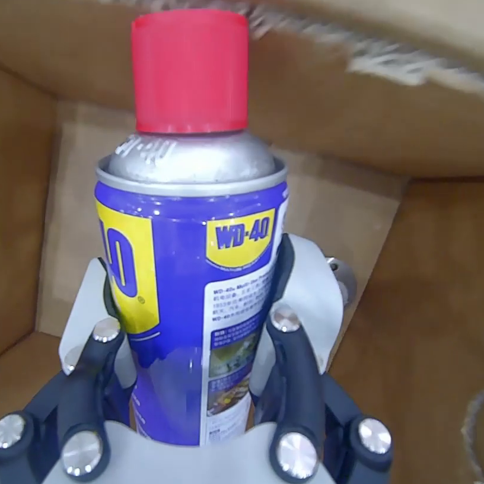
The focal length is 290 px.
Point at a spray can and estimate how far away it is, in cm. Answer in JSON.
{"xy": [191, 198], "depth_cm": 7.4}
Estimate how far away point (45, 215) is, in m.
0.250
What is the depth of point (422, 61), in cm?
7.3
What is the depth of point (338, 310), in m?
0.089
